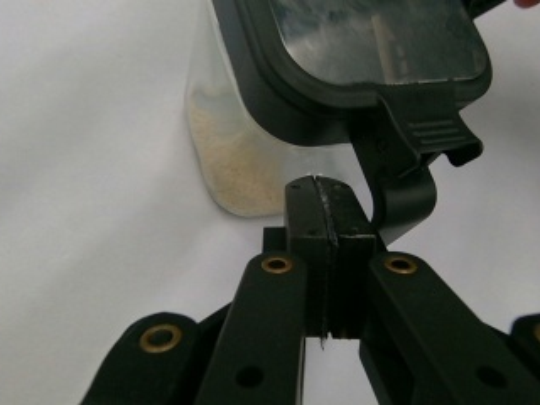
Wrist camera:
depth from camera for the spot at x=86, y=178
a. 14.6 centimetres
b. 28.6 centimetres
Answer:
a. 14.6 centimetres
what is distance of the spot at x=183, y=34 to the camera
a. 13.0 centimetres
b. 37.8 centimetres
c. 26.5 centimetres
d. 18.6 centimetres
Answer:
d. 18.6 centimetres
Checking: how far is the spot at x=356, y=225 from my camera right now?
a. 18.5 centimetres
b. 8.5 centimetres
c. 3.9 centimetres
d. 1.8 centimetres
Answer:
b. 8.5 centimetres
The spot at x=193, y=375 or the spot at x=78, y=334: which one is nearer the camera?
a. the spot at x=193, y=375
b. the spot at x=78, y=334
Answer:
a. the spot at x=193, y=375
